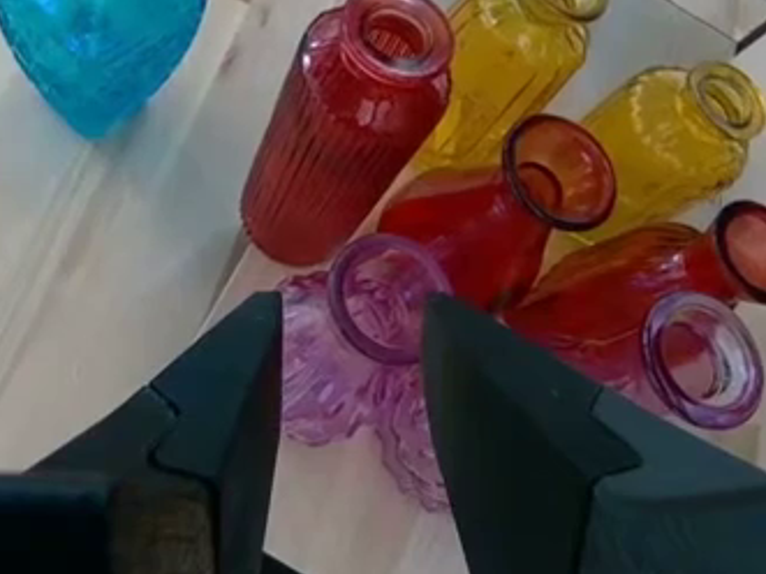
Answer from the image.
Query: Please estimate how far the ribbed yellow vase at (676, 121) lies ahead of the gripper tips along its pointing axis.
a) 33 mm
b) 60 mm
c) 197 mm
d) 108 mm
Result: c)
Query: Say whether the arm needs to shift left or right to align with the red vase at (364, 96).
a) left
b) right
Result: b)
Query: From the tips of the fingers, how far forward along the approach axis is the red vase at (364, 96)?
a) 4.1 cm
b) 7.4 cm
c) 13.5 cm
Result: c)
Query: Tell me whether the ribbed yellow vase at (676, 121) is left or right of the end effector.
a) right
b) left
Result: a)
